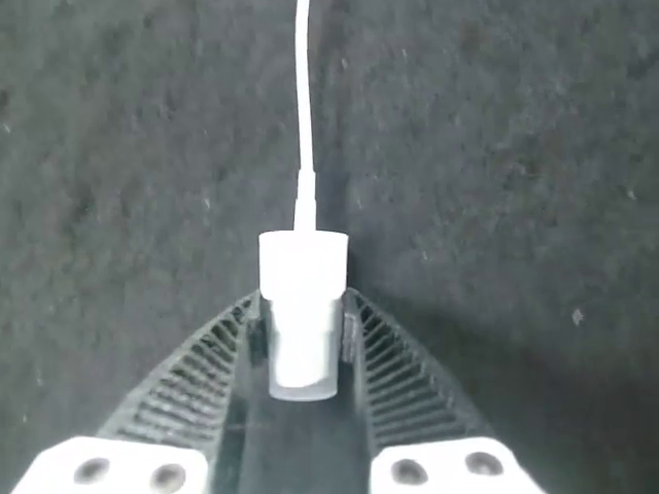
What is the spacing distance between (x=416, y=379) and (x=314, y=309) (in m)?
0.030

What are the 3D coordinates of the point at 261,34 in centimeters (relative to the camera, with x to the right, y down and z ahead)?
(-2.0, -6.5, 14.7)

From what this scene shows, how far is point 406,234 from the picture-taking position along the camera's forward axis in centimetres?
12.5

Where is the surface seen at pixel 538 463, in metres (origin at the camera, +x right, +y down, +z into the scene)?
(0.049, 0.051, 0.106)

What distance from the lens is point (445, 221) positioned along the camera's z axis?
0.122m

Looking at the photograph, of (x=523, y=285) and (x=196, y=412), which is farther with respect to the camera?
(x=523, y=285)

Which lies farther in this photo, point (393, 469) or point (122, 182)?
point (122, 182)

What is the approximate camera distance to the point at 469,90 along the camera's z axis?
125 mm

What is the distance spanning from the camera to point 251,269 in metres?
0.137

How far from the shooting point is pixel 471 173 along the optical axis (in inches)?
4.81

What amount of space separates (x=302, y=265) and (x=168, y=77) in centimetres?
8.8

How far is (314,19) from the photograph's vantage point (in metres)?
0.142

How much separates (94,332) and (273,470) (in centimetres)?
7.4

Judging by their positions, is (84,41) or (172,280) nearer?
(172,280)

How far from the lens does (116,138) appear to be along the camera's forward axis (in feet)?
0.522

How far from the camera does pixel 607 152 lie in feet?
0.370

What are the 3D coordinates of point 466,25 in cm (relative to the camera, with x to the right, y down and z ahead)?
(3.9, -5.9, 12.7)

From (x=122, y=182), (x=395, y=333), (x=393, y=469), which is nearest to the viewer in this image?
(x=393, y=469)

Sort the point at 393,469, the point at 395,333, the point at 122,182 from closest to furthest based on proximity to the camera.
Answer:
the point at 393,469
the point at 395,333
the point at 122,182

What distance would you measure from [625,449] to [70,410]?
15.3cm

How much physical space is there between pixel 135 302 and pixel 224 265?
1.30 inches

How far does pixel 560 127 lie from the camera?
117 millimetres

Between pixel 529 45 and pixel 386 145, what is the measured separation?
44mm
